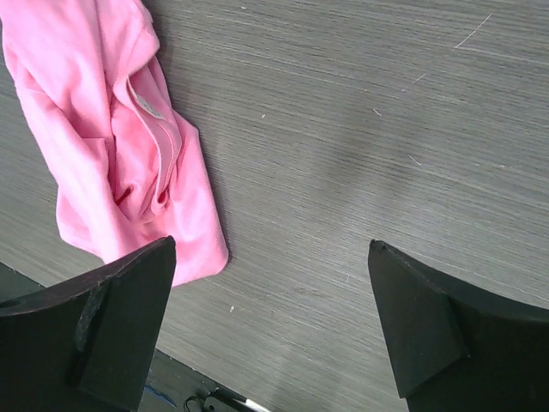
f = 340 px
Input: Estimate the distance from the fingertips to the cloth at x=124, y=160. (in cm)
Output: 19.1 cm in a straight line.
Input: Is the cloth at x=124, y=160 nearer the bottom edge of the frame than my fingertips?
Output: No.
